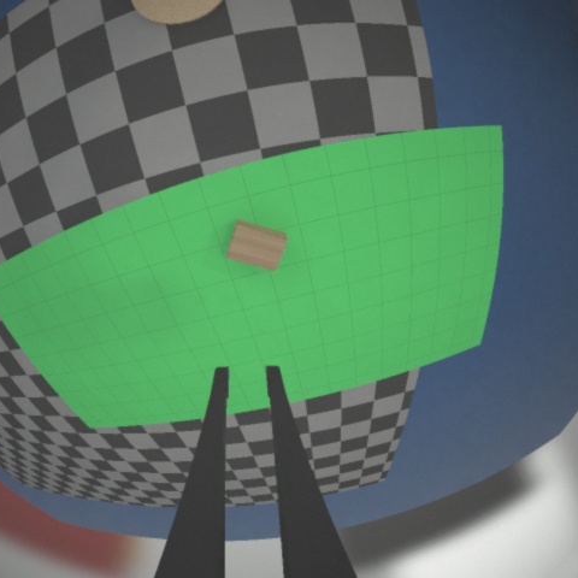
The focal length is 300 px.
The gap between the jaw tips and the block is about 0.160m.
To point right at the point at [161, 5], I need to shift 0.070m left and 0.220m up.
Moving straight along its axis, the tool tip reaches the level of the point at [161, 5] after 0.175m.
